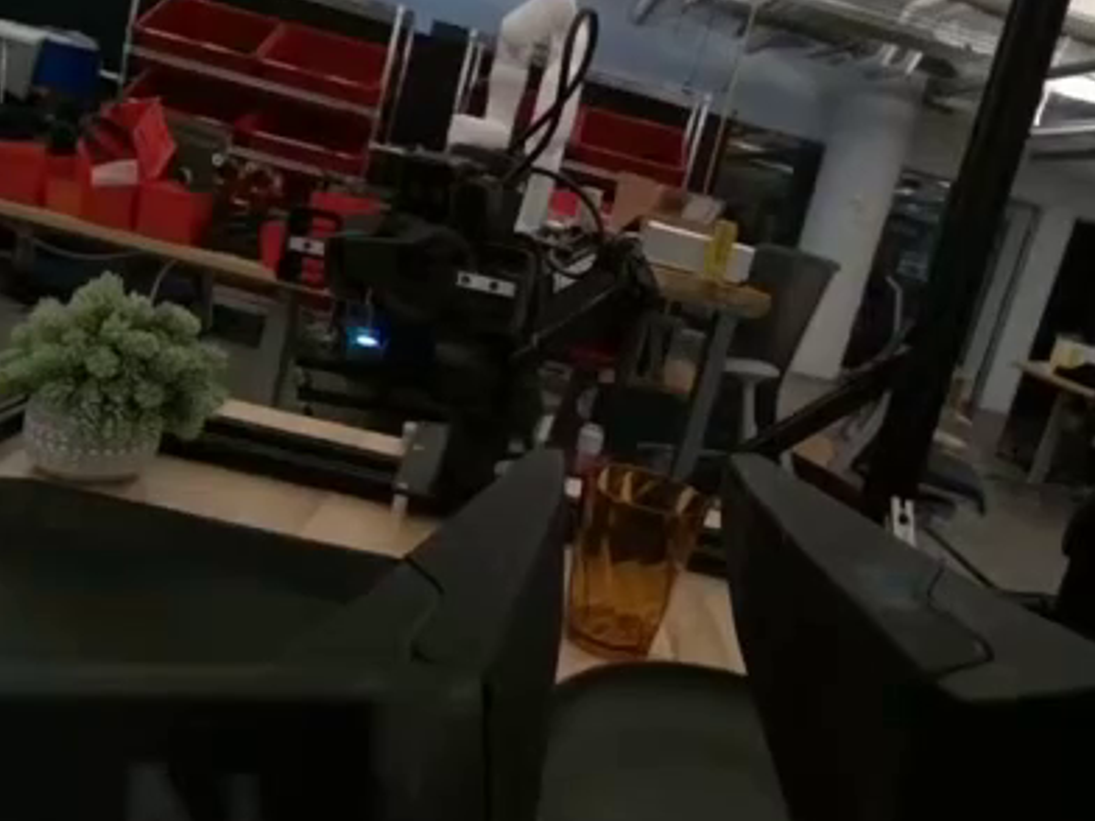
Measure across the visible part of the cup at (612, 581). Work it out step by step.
Actual span: about 12.9 cm
Endpoints: (585, 646), (656, 476)
Span in pixels = sqrt((656 - 585)^2 + (646 - 476)^2) = 184 px
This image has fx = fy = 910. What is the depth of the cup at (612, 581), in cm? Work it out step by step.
Depth = focal length * actual span / span in pixels = 910 * 12.9 / 184 = 63.8 cm
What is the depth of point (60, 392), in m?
0.613
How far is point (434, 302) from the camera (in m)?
0.598
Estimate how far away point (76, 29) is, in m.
4.074
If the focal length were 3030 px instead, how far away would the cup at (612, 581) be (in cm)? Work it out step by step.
Depth = focal length * actual span / span in pixels = 3030 * 12.9 / 184 = 212.4 cm
